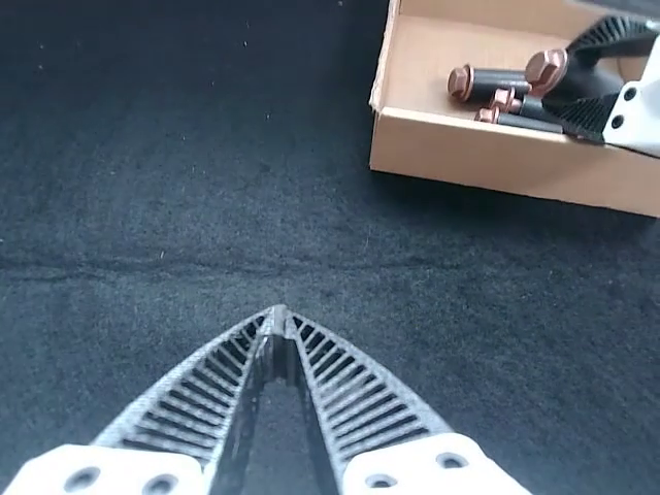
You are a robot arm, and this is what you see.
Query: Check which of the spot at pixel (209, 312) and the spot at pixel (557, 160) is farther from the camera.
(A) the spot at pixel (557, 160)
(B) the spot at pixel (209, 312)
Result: (A) the spot at pixel (557, 160)
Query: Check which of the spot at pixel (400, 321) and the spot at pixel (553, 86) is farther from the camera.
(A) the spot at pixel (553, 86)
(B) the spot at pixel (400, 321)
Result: (A) the spot at pixel (553, 86)
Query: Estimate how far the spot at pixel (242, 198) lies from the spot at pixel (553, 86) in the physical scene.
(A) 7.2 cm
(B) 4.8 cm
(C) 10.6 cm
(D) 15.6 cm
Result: (D) 15.6 cm
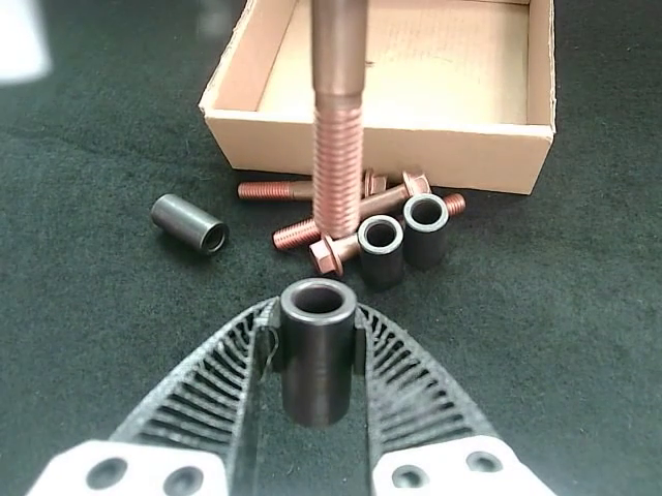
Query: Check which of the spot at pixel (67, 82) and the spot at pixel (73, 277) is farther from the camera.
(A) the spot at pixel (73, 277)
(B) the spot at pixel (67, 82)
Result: (B) the spot at pixel (67, 82)
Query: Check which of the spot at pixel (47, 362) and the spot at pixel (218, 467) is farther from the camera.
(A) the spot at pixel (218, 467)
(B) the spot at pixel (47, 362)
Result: (B) the spot at pixel (47, 362)
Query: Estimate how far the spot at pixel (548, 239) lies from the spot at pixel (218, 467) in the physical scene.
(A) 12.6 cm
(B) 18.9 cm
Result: (B) 18.9 cm
